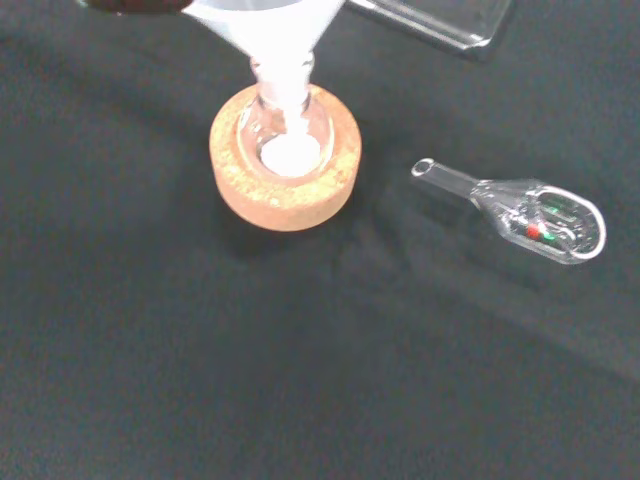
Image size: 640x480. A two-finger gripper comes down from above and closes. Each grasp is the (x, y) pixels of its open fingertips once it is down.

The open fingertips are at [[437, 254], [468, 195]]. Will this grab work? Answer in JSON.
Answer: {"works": false, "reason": "finger_hits_object"}

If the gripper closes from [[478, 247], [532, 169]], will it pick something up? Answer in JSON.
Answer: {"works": true}

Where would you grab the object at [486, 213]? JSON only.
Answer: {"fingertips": [[487, 238], [517, 176]]}

